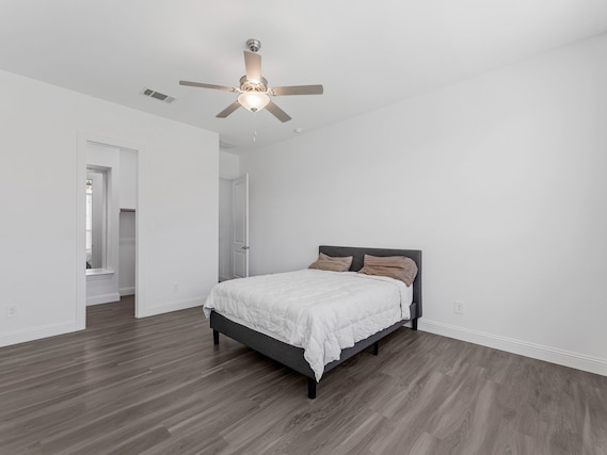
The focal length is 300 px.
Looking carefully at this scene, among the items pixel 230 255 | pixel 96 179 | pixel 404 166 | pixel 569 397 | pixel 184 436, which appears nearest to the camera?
pixel 184 436

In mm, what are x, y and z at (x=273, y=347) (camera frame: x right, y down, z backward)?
(-256, 1007, -2461)

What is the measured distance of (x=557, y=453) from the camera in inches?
68.3

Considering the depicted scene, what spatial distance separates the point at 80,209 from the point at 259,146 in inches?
129

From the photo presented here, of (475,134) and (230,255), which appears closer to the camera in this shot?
(475,134)

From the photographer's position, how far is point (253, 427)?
1.86 m

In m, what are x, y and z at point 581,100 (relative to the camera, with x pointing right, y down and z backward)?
(2.49, -1.14, -2.78)

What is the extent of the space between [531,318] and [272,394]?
2.61 m

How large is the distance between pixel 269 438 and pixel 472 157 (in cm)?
331

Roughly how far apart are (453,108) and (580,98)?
3.50 feet

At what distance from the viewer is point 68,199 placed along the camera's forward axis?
11.3 feet

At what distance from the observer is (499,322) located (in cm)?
318

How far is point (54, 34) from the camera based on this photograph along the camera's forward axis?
2.47m

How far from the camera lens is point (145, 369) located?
2.59 meters

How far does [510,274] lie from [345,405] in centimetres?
221

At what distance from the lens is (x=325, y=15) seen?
7.66 feet

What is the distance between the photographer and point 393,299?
3.11 meters

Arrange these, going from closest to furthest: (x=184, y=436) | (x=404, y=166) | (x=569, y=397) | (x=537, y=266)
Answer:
(x=184, y=436) < (x=569, y=397) < (x=537, y=266) < (x=404, y=166)

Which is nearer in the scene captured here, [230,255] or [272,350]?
[272,350]

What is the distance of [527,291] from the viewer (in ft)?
9.94

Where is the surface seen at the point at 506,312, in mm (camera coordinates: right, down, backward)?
(2073, 877, -3144)

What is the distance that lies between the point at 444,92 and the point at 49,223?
192 inches

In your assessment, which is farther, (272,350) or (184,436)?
(272,350)
